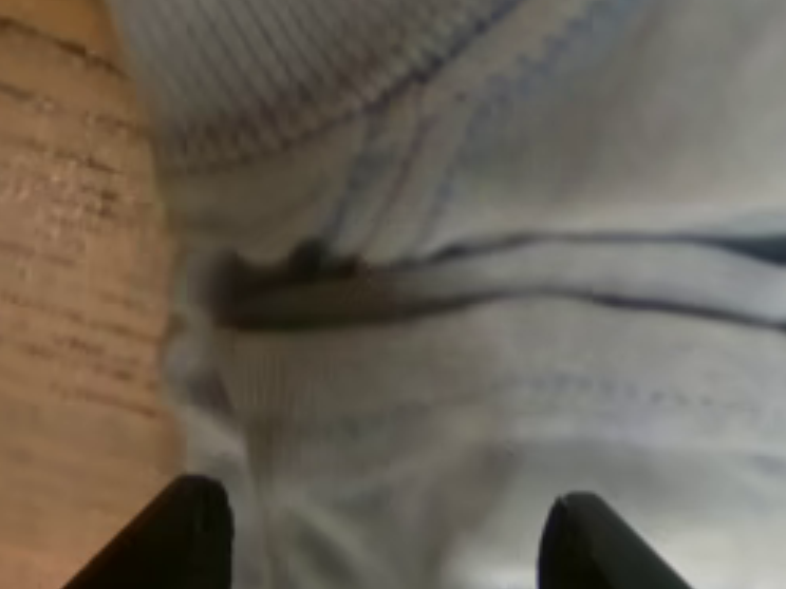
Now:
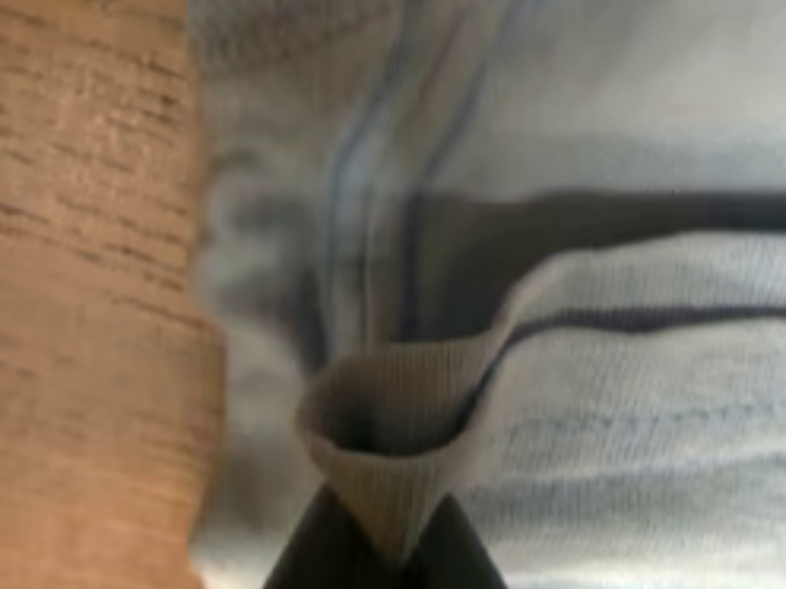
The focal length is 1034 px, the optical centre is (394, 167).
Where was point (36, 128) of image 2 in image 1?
out of view
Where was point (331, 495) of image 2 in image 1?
on the gripper
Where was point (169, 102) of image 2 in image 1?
[110, 198]
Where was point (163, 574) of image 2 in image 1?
out of view
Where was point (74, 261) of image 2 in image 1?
[21, 356]
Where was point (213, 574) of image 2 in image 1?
out of view
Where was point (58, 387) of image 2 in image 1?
[10, 481]
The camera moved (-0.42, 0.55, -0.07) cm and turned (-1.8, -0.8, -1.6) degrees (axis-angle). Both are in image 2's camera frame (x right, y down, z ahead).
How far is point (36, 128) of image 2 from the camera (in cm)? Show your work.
Same point in image 1: out of view, so can't triangulate
Estimated depth ~ 10.3 cm
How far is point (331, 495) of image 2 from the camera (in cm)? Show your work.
Same point in image 1: it moves with the camera, so can't triangulate
Estimated depth ~ 8.8 cm
